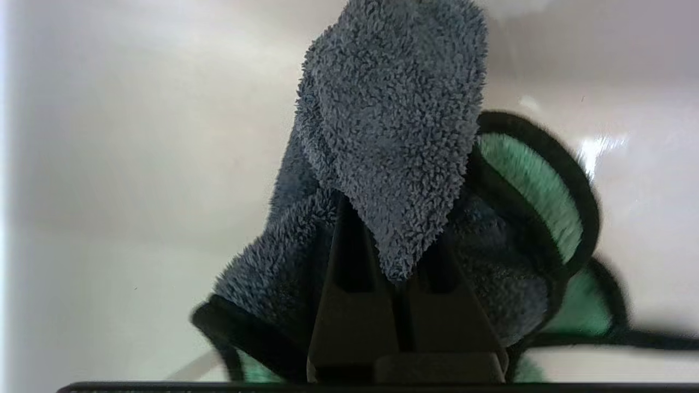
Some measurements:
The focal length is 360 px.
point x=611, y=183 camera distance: 14.2 cm
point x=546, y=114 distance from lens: 14.3 cm
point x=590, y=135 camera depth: 13.9 cm
